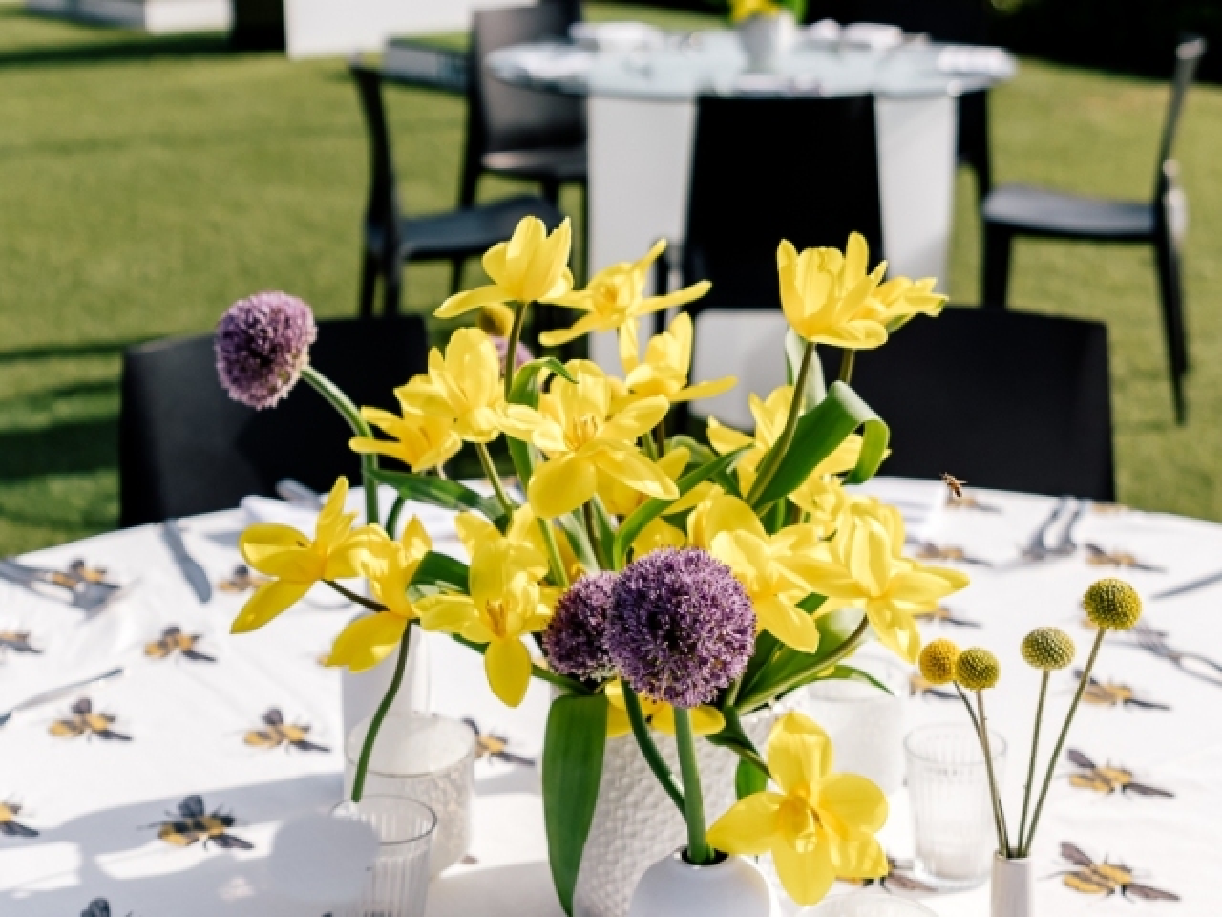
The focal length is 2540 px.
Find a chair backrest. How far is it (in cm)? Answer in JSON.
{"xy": [241, 438], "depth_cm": 323.8}
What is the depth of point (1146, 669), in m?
2.60
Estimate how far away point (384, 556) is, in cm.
205.3
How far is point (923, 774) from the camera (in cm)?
225.4
